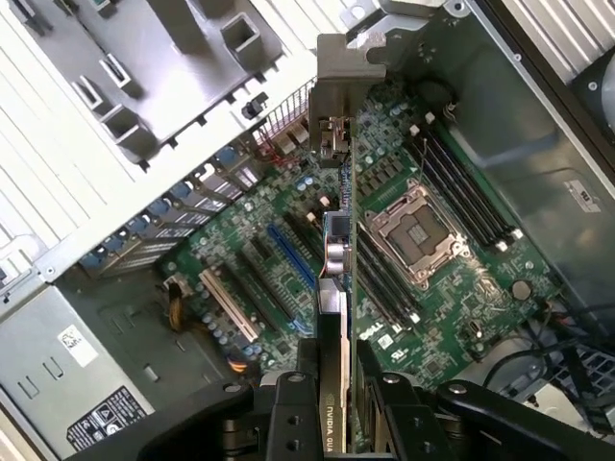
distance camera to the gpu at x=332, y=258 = 165 mm
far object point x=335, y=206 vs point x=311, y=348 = point x=335, y=206
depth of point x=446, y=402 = 110 mm
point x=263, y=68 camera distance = 409 mm
